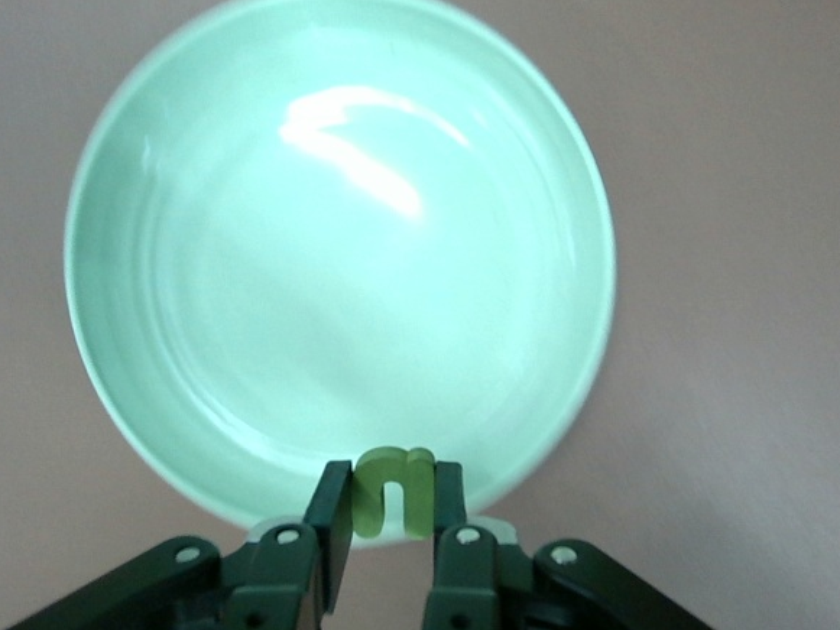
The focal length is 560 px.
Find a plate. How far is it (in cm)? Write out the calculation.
Pixel: (340, 246)
Opposite edges: (66, 269), (610, 231)
Size in the image = √((610 − 66)² + (269 − 231)²) = 545 px
Real size ≈ 19.8 cm
Distance = focal length × real size / size in the image = 560 × 19.8 / 545 = 20.3 cm
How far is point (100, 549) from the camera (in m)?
0.238
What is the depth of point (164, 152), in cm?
21.6
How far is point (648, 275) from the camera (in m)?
0.219
